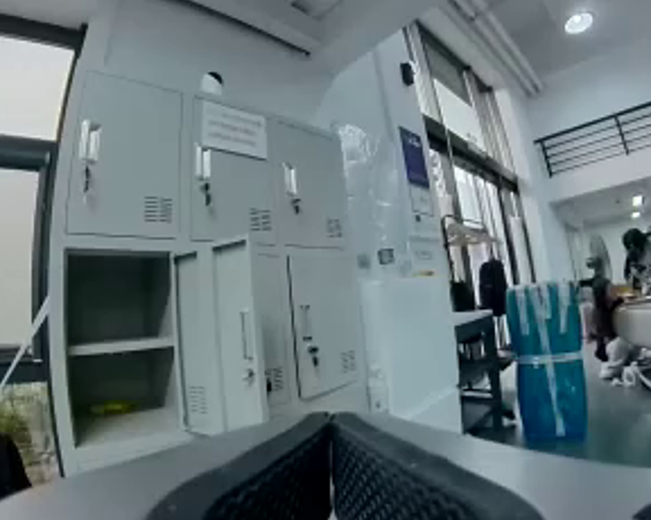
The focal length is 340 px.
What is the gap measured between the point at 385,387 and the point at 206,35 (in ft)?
5.786

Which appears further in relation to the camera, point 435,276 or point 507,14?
point 507,14

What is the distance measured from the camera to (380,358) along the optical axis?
3.686 ft

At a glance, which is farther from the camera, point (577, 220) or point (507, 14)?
point (577, 220)

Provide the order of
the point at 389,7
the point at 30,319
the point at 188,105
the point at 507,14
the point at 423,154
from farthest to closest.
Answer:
the point at 507,14 > the point at 423,154 > the point at 389,7 > the point at 30,319 > the point at 188,105

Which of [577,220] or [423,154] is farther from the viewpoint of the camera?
[577,220]

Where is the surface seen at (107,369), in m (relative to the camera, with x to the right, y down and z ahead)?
(-0.689, 0.352, 0.948)

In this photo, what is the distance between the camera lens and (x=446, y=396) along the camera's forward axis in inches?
51.64

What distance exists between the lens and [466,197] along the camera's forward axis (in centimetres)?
378.9

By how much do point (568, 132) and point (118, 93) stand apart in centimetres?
705.1

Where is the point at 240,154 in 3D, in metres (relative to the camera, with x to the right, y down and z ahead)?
(-0.246, -0.305, 0.944)

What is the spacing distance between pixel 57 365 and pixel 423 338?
1.163m

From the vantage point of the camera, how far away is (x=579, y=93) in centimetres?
507.8

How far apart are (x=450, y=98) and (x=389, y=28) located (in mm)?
3020

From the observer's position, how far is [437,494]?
2.56 inches

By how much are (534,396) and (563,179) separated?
523.0 cm

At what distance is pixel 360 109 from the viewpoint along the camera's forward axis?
2.188 m

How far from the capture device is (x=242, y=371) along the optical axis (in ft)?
2.117

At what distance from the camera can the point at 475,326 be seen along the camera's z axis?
182.5 centimetres

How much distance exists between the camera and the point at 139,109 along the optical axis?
2.474 feet

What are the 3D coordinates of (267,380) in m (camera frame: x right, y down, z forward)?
(-0.153, 0.325, 0.879)

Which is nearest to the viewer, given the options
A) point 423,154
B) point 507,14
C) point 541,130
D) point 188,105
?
point 188,105

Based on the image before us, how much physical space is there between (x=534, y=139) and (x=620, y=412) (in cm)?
568.9
